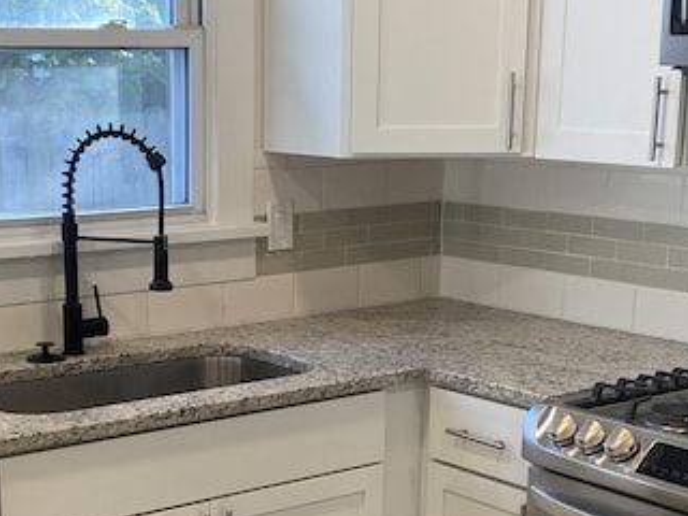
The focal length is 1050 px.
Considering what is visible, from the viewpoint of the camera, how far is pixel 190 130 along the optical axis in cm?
251

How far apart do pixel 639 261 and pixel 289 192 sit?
2.81 ft

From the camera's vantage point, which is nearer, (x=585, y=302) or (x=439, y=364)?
(x=439, y=364)

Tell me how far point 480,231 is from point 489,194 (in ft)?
0.34

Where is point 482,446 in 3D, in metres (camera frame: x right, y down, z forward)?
(0.28, 0.38, 2.20)

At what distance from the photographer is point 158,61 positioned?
247 centimetres

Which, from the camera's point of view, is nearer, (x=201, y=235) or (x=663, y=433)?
(x=663, y=433)

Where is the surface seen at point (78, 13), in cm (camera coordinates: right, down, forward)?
(-60, -56, 232)

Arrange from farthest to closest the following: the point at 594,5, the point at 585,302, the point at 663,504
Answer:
the point at 585,302, the point at 594,5, the point at 663,504

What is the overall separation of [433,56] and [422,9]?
107 mm

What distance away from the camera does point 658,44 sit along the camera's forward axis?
7.00 feet

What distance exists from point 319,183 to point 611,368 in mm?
868

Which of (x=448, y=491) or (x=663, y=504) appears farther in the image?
(x=448, y=491)

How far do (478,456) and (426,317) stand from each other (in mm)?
604

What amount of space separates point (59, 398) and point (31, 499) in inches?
18.6

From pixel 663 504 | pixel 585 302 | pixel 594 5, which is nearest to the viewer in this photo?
pixel 663 504

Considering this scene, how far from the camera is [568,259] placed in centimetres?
272

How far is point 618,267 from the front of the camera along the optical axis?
8.59 ft

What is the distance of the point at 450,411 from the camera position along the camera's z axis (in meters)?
2.24

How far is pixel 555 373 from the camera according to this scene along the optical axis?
2.23 metres

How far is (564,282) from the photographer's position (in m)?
2.73

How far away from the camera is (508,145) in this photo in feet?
7.90

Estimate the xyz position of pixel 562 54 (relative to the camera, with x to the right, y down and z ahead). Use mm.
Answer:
(466, -439, 2309)
